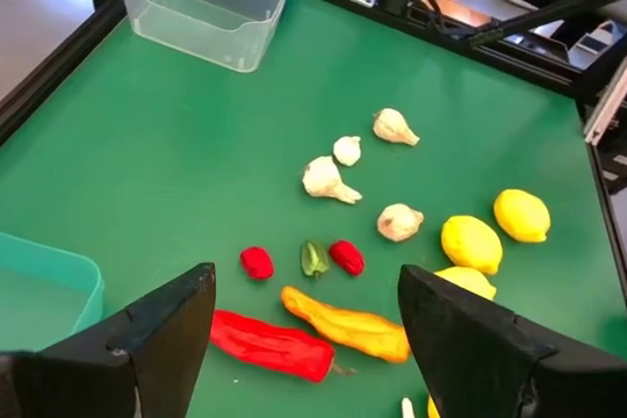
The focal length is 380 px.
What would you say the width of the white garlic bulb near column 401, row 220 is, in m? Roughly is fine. 0.04 m
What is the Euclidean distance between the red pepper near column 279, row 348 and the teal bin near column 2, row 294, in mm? 229 mm
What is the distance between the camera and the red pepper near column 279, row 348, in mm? 306 mm
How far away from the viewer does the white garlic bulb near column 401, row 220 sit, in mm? 398 mm
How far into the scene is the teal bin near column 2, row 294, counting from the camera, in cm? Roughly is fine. 30 cm
